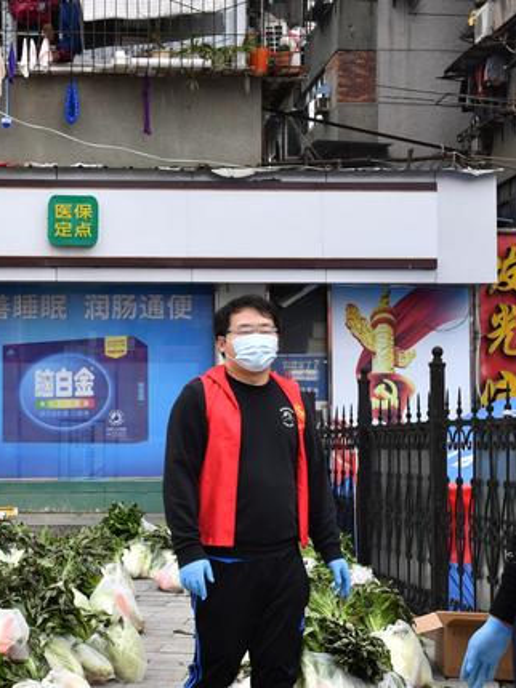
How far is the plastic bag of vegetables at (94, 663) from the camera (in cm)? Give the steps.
Endpoints: (84, 642), (104, 683)
Real size ≈ 24.4 cm
Size in pixels = sqrt((104 - 84)^2 + (683 - 642)^2) = 46 px
Focal length ≈ 1230 px
Depth = focal length * real size / size in pixels = 1230 * 24.4 / 46 = 652.4 cm
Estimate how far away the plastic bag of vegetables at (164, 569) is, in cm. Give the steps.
Endpoints: (166, 551), (166, 592)
Real size ≈ 33.9 cm
Size in pixels = 592 - 551 = 41 px
Depth = focal length * real size / size in pixels = 1230 * 33.9 / 41 = 1017.0 cm
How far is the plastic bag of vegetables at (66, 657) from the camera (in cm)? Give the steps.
Endpoints: (64, 637), (81, 677)
Real size ≈ 22.6 cm
Size in pixels = sqrt((81 - 64)^2 + (677 - 637)^2) = 43 px
Depth = focal length * real size / size in pixels = 1230 * 22.6 / 43 = 646.5 cm
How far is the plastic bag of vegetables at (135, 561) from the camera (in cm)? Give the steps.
Endpoints: (136, 540), (136, 578)
Real size ≈ 33.1 cm
Size in pixels = 578 - 540 = 38 px
Depth = focal length * real size / size in pixels = 1230 * 33.1 / 38 = 1071.4 cm
